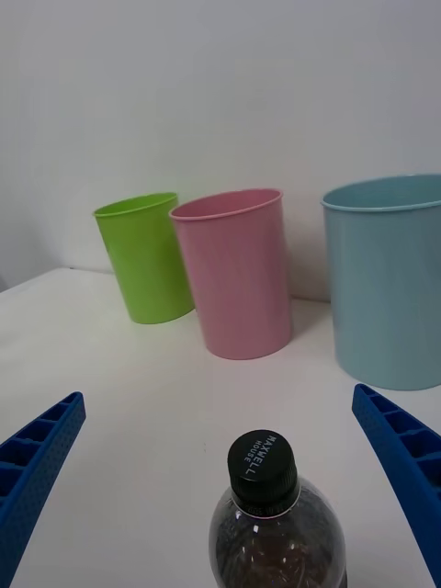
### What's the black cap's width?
It measures about 2.9 cm.

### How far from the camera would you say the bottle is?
The bottle sits about 15.9 cm away.

